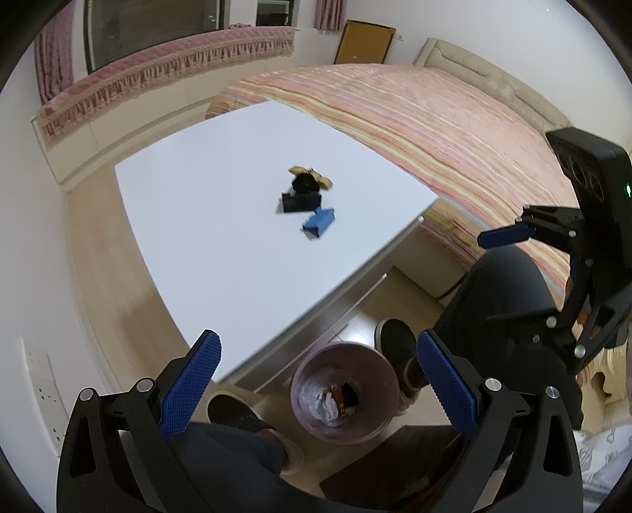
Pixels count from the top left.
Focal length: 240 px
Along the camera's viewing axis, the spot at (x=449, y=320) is 34.3 centimetres out.
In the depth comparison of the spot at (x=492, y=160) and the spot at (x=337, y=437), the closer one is the spot at (x=337, y=437).
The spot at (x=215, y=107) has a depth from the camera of 74.2 centimetres.
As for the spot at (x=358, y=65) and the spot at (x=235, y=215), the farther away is the spot at (x=358, y=65).
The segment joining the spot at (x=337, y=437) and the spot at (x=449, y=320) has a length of 32.5 centimetres.
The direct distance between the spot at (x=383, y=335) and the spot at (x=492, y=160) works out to 66.8 centimetres.
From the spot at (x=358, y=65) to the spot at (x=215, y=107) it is 89.6 centimetres.
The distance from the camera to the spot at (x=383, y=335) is 65.9 centimetres.
